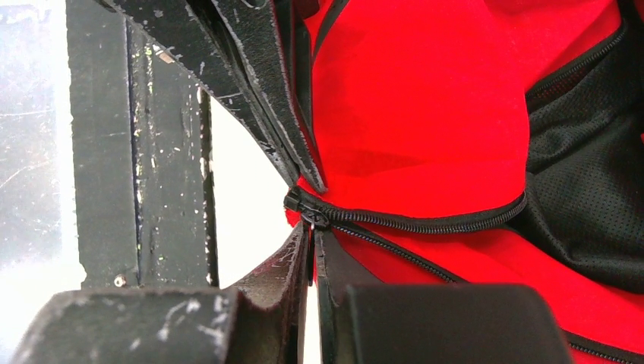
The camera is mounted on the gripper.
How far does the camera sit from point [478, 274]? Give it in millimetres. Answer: About 152 millimetres from the camera.
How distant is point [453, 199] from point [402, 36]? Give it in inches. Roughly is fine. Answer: Just about 3 inches.
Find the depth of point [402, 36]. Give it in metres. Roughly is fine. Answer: Somewhere near 0.16 metres.
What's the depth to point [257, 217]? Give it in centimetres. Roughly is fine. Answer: Roughly 28 centimetres.
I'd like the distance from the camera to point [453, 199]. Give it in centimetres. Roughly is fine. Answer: Looks like 15 centimetres.
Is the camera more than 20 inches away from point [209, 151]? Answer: no
